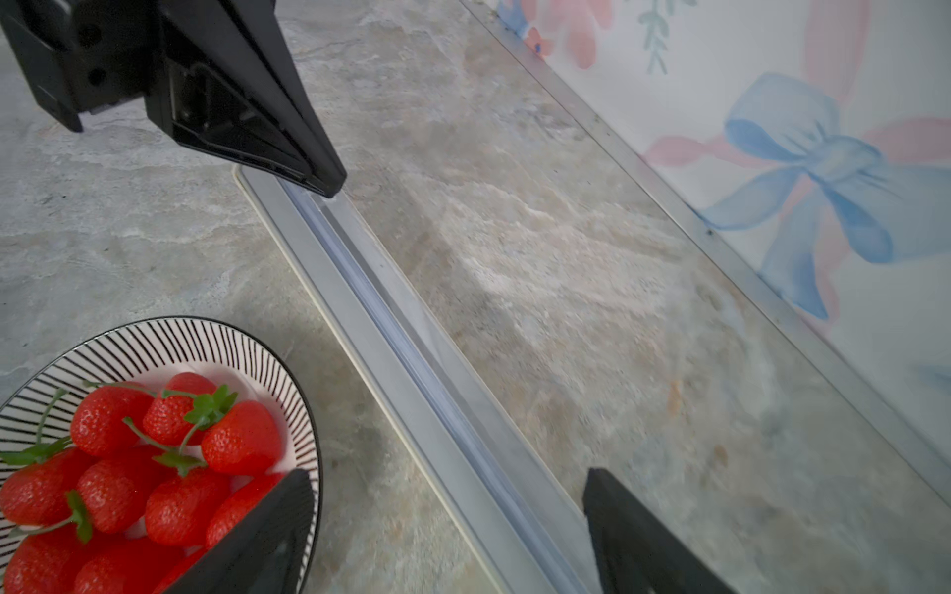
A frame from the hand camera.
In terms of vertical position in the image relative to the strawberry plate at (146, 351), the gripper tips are further down.
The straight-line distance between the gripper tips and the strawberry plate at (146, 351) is 23.5 cm.
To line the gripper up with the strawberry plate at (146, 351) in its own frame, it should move 20.2 cm left and 3.8 cm down.
